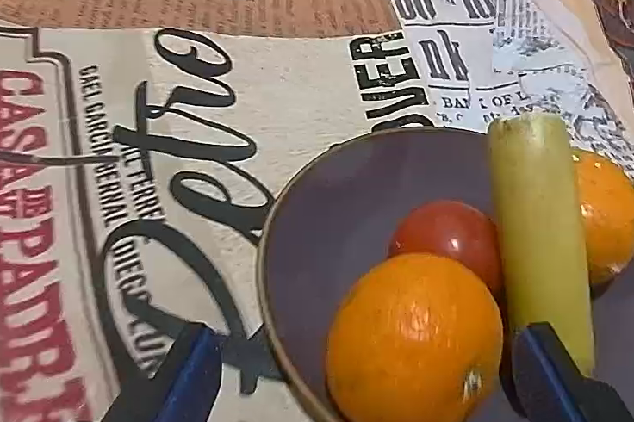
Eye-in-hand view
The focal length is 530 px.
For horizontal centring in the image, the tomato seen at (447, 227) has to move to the left.
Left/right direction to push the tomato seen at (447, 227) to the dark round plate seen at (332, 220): left.
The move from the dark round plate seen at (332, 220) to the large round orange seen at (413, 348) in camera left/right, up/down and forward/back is 3.0 cm to the right, 3.3 cm down and 9.0 cm back.
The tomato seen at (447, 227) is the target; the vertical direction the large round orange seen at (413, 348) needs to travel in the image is up.
